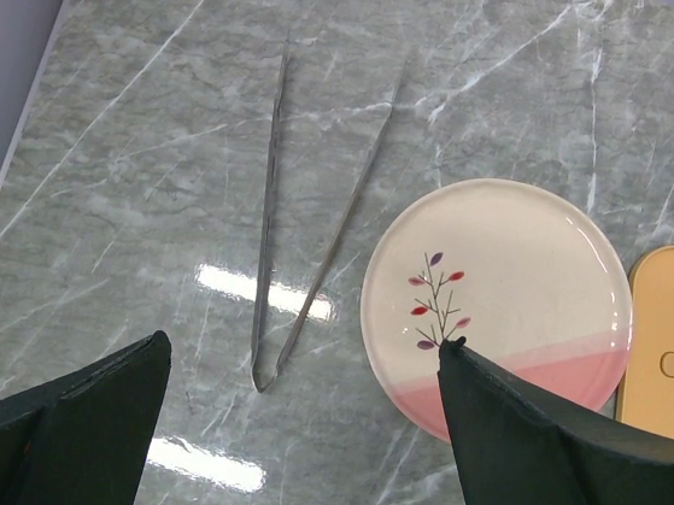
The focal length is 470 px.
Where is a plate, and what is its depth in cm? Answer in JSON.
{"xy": [503, 276], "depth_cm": 36.7}
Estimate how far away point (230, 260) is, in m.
0.372
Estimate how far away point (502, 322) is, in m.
0.363
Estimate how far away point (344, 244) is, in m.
0.375
